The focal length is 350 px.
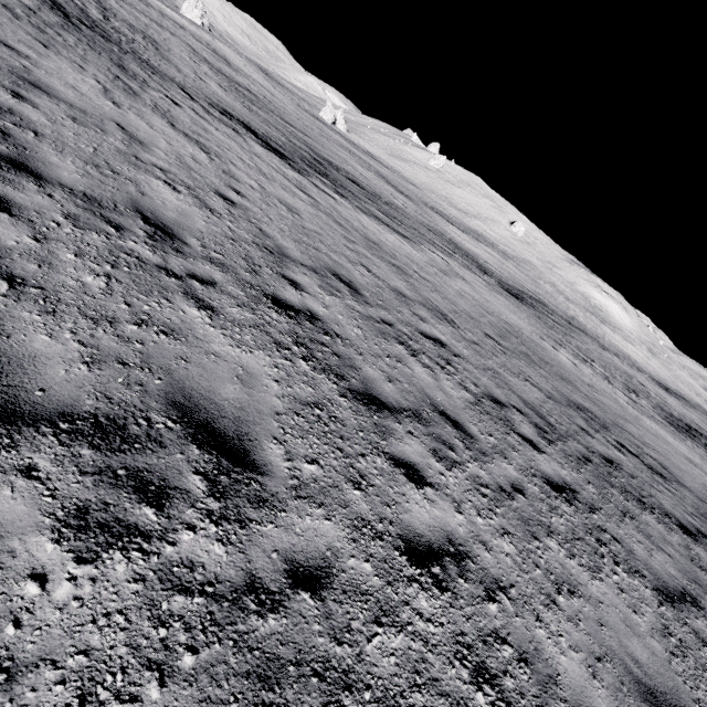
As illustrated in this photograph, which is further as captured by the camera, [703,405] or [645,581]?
[703,405]

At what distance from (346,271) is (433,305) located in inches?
143

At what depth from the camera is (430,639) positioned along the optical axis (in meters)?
2.97

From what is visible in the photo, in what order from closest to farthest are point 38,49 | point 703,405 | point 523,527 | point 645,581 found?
1. point 523,527
2. point 645,581
3. point 38,49
4. point 703,405

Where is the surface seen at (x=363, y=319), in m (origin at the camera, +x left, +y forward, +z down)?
(-0.22, 7.37, -0.70)

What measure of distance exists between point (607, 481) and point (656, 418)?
52.8ft

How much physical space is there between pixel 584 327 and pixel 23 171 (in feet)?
164

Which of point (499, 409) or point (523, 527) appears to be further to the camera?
point (499, 409)

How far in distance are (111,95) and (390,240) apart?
10.6m

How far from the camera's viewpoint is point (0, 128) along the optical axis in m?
5.18

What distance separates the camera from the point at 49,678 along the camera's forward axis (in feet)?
5.69

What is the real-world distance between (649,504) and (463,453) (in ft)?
21.0

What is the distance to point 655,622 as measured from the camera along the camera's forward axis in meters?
4.95

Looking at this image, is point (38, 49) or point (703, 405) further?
point (703, 405)

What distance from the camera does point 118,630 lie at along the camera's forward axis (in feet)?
6.55

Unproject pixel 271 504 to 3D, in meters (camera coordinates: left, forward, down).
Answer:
(0.72, 3.09, 1.32)

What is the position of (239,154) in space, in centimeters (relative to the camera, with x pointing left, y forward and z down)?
(402, 1243, -701)

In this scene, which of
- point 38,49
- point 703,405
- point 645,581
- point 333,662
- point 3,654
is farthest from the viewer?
point 703,405

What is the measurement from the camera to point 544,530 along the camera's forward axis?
5137 millimetres

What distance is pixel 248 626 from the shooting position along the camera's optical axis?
92.1 inches

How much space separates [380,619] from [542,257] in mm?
82773

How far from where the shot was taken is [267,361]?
456 cm

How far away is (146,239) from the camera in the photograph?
5.15m
